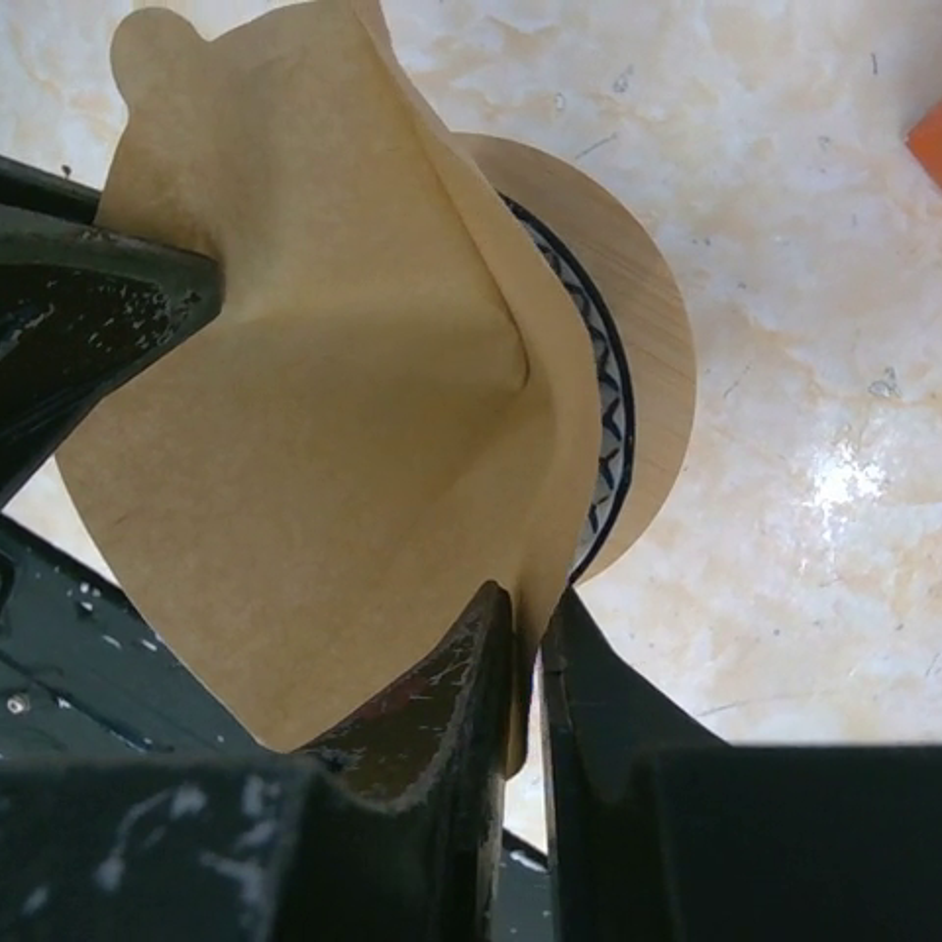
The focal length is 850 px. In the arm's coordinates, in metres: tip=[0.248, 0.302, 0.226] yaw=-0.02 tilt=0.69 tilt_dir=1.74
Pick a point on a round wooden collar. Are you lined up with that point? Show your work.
Round wooden collar: at (534, 177)
Going straight down, the gripper lands at: (612, 432)
Gap right in the image ≈ -0.010 m
Gap up in the image ≈ 0.079 m
Image right, in the arm's axes = (cos(yaw), sin(yaw)) = (cos(-0.02), sin(-0.02)) = (1.000, -0.020)
Image up, in the arm's axes = (-sin(yaw), cos(yaw)) = (0.020, 1.000)
Move = gap right × image right + gap up × image up = -0.010 × (1.000, -0.020) + 0.079 × (0.020, 1.000) = (-0.008, 0.079) m
New position = tip + move = (0.248, 0.302) + (-0.008, 0.079) = (0.240, 0.381) m
Distance to move = √((-0.008)² + 0.079²) = 0.079 m
Lined up (within 0.02 m)? 0.079 ≥ 0.02, so no
